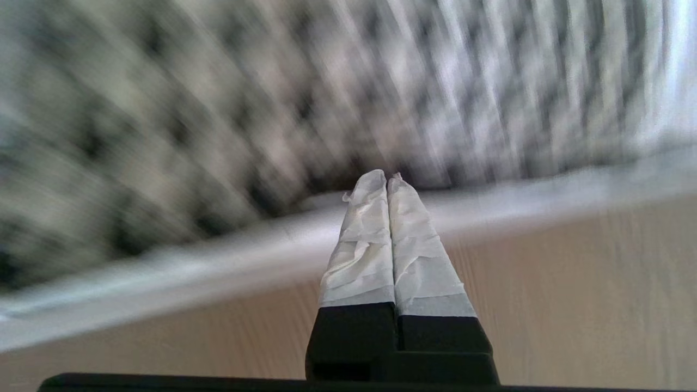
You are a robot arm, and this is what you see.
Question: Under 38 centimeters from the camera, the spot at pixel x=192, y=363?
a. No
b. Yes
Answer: b. Yes

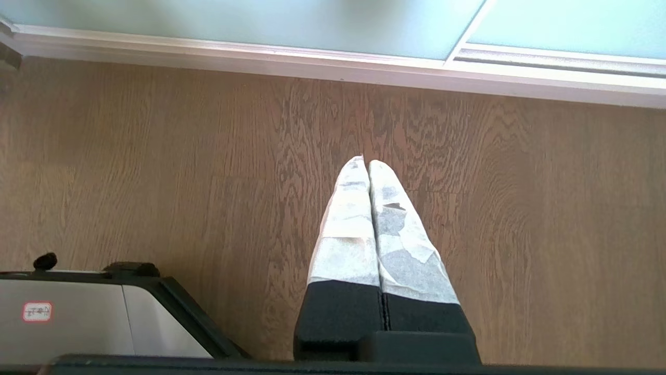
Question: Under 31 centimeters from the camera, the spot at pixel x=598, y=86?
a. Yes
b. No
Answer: b. No

